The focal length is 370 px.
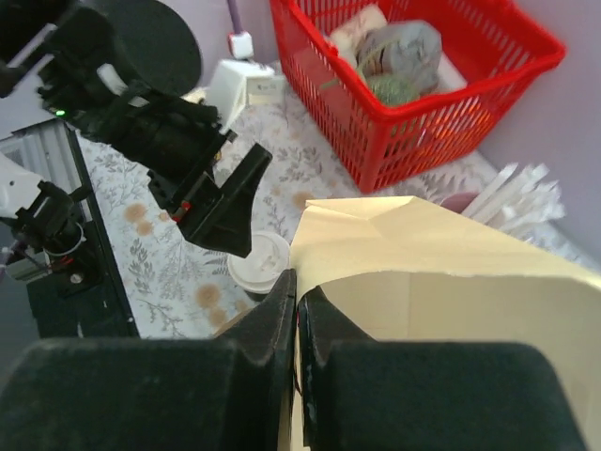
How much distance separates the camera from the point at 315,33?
538 mm

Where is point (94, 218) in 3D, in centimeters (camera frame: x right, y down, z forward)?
(-36.9, -2.0, 65.5)

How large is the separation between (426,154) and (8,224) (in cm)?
64.3

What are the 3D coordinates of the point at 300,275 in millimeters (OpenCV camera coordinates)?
(0, 16, 132)

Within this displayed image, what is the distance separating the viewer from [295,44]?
0.66 meters

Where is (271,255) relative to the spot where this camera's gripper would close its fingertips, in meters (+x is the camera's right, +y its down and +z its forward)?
(-0.037, 0.015, 0.346)

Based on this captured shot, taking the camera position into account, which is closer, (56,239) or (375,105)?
(375,105)

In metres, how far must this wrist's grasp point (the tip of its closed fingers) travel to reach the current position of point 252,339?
0.07

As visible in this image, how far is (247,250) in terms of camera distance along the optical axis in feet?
1.21

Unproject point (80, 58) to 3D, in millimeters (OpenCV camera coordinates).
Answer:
(-133, -103, 219)

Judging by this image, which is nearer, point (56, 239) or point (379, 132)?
point (379, 132)

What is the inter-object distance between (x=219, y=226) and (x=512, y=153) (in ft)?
2.03

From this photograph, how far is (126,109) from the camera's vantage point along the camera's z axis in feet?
0.80

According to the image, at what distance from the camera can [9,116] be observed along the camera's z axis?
2.352ft

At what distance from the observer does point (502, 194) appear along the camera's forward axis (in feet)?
1.53

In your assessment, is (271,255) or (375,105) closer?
(375,105)

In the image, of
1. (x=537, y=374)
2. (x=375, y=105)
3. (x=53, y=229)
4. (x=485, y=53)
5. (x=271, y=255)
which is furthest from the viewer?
(x=485, y=53)

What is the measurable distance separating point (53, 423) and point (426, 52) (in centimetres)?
71.6

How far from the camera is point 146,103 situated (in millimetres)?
238

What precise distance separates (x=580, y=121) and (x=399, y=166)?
0.919 ft

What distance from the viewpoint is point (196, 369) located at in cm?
3.2

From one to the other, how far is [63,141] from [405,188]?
69.2cm

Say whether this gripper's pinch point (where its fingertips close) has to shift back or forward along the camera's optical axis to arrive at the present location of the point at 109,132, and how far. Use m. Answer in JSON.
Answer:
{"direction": "forward", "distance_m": 0.118}

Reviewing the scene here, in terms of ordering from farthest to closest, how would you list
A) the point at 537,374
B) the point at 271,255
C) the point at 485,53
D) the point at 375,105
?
1. the point at 485,53
2. the point at 271,255
3. the point at 375,105
4. the point at 537,374

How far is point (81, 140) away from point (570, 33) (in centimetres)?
87.2

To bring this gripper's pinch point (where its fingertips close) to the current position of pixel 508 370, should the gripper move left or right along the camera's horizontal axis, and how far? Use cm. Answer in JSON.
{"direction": "right", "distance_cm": 2.0}

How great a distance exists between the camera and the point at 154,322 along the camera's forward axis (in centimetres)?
56.4
